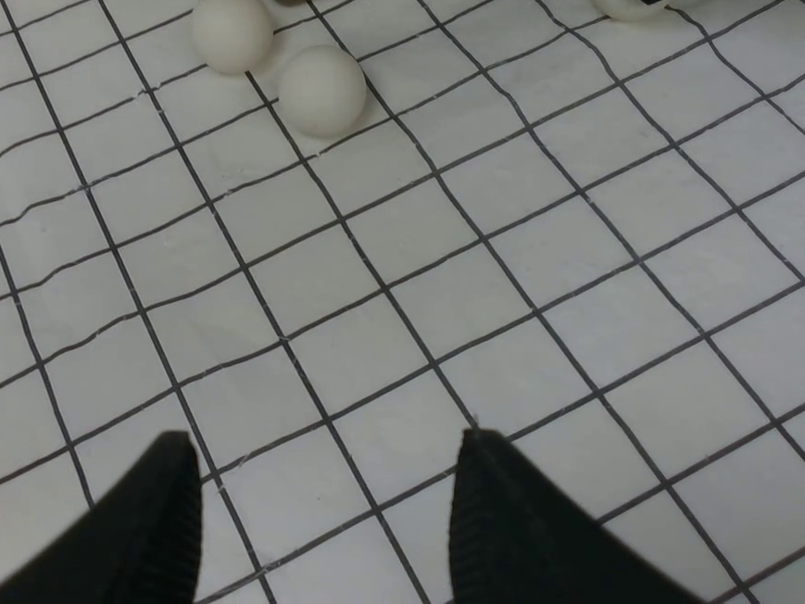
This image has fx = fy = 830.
(1) The table tennis ball at pixel <321, 81> width, in millimeters? No need to be exact. Leave out the unit.
Solution: 40
